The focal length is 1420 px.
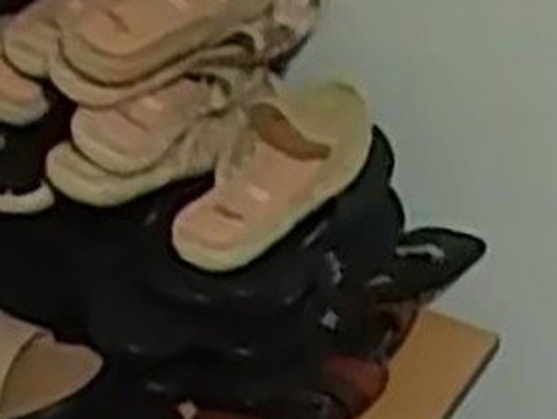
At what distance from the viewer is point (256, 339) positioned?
1.007 m

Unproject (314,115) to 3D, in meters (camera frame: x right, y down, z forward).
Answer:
(0.027, -0.069, 1.048)

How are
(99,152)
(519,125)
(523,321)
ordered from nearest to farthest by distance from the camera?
(99,152)
(519,125)
(523,321)

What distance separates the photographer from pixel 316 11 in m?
1.094

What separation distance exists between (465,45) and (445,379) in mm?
317

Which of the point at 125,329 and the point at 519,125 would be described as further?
the point at 519,125

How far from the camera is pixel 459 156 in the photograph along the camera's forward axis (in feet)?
3.903

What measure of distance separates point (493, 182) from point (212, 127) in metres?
0.271

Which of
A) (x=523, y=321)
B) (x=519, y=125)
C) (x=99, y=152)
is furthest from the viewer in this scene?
(x=523, y=321)

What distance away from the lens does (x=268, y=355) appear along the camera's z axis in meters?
1.029

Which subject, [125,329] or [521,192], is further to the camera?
[521,192]

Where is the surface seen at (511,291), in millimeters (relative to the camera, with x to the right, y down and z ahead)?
(210, 73, 1269)

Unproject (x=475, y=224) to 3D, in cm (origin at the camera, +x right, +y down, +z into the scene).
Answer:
(17.3, 1.3, 124.3)

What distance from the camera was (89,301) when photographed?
1033 mm

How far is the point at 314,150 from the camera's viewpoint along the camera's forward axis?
41.17 inches

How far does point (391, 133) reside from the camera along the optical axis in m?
1.209

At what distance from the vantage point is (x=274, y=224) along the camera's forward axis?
984 mm

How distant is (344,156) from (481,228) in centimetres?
25.0

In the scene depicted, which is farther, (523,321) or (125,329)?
(523,321)

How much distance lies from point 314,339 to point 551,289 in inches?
10.96

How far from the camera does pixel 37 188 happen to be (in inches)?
38.07

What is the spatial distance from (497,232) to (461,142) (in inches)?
3.96

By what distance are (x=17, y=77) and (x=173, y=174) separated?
0.416 feet
